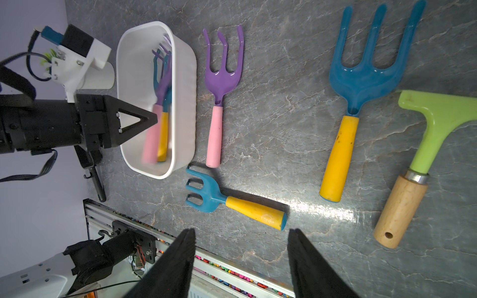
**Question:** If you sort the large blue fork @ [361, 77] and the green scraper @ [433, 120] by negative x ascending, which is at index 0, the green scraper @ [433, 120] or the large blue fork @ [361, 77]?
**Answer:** the green scraper

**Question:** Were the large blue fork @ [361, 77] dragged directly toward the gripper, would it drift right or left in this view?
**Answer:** left

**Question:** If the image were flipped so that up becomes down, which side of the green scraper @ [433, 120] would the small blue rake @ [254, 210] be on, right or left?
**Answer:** left

